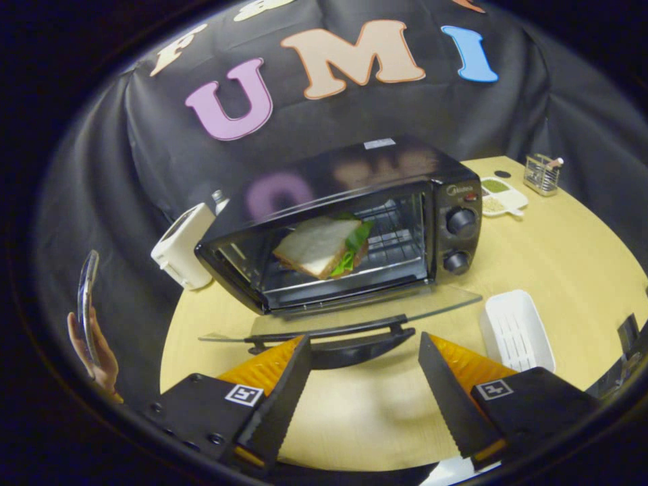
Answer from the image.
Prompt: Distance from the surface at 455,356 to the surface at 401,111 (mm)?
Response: Around 705 mm

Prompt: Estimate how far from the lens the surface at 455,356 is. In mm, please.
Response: Around 89 mm

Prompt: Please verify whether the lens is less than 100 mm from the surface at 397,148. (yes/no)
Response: No

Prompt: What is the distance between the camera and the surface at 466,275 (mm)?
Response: Around 293 mm

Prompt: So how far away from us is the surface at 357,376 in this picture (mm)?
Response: Around 236 mm

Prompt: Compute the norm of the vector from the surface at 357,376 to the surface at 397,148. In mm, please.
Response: Around 368 mm

